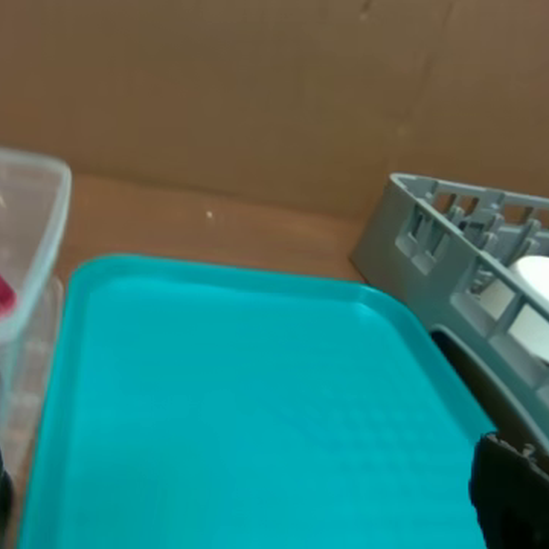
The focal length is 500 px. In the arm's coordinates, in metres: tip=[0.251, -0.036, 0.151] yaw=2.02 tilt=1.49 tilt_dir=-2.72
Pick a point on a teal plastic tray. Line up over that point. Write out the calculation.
Teal plastic tray: at (264, 420)
Spot straight below the gripper: below the image
Offset right in the image ≈ 0.061 m
Offset up in the image ≈ 0.166 m
Image right, in the arm's axes = (cos(yaw), sin(yaw)) = (cos(2.02), sin(2.02)) = (-0.434, 0.901)
Image up, in the arm's axes = (-sin(yaw), cos(yaw)) = (-0.901, -0.434)
Move = offset right * image right + offset up * image up = 0.061 * (-0.434, 0.901) + 0.166 * (-0.901, -0.434) = (-0.176, -0.017) m
Target = tip + move = (0.251, -0.036) + (-0.176, -0.017) = (0.075, -0.053) m
Distance to move = sqrt((-0.176)^2 + (-0.017)^2) = 0.177 m
Lined up before moving (within 0.02 m)? 0.177 >= 0.02, so no
